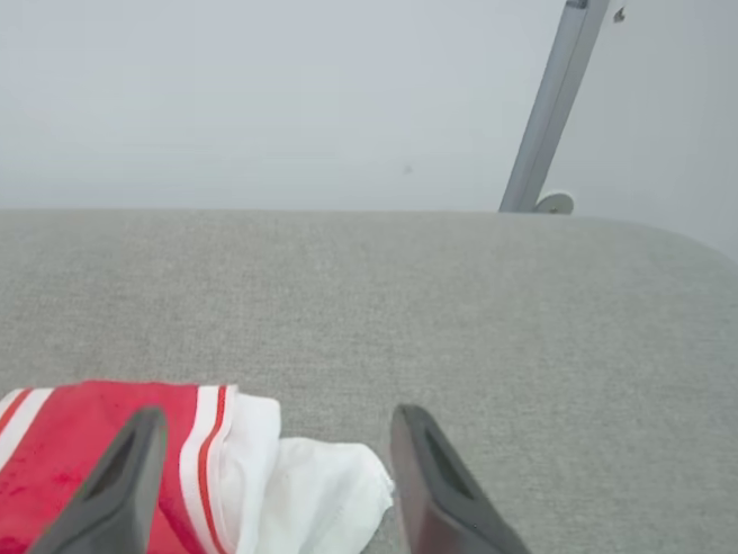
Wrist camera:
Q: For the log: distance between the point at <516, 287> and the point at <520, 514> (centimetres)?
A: 16.0 cm
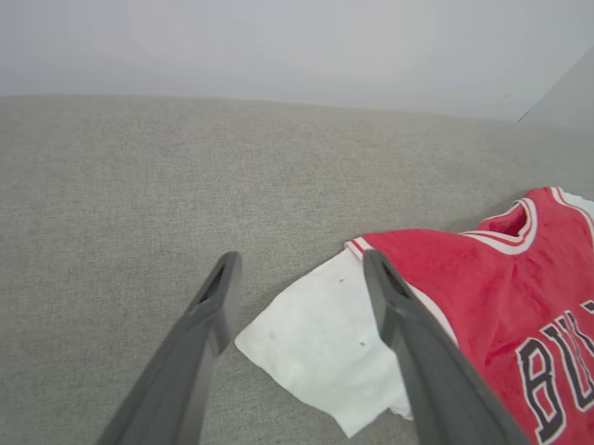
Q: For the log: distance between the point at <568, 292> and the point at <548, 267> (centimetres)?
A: 2.5 cm
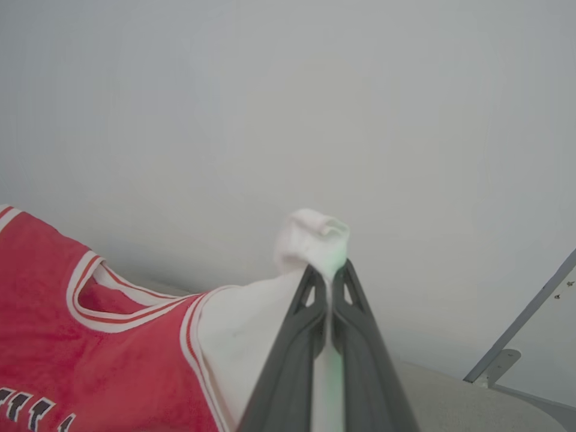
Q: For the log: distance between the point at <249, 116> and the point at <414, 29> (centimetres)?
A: 25.0 cm
